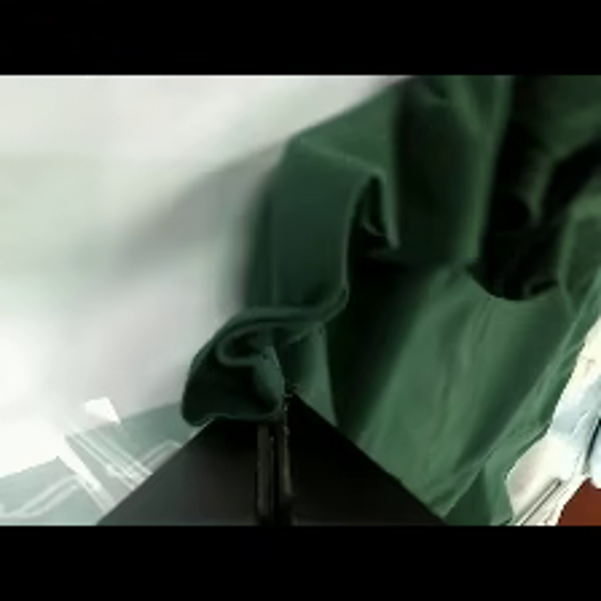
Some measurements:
pixel (454, 105) distance from lens: 231 millimetres.
estimated depth of pixel (41, 422): 176 millimetres.
true distance pixel (266, 194) to pixel (454, 105): 79 millimetres.
distance camera to pixel (266, 194): 208 millimetres.
camera-to-pixel (30, 191) distance: 147 millimetres.
depth of pixel (181, 430): 222 millimetres.
sensor-to-pixel (103, 393) distance: 189 millimetres.
